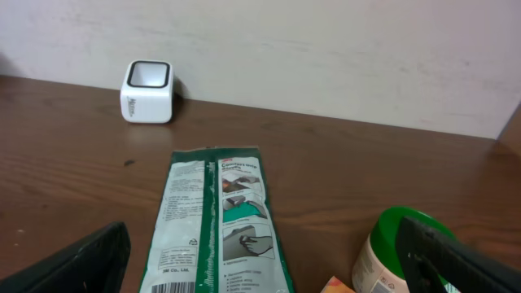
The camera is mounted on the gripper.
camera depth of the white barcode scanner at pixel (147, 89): 47.8cm
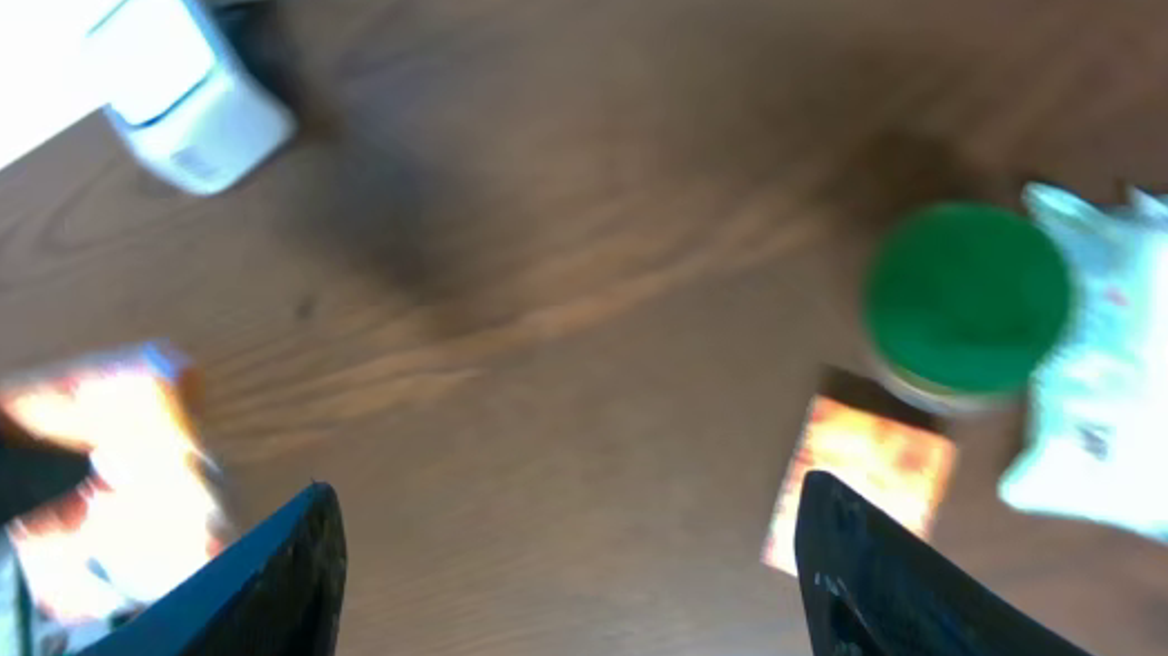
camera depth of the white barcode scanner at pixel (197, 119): 47.2cm
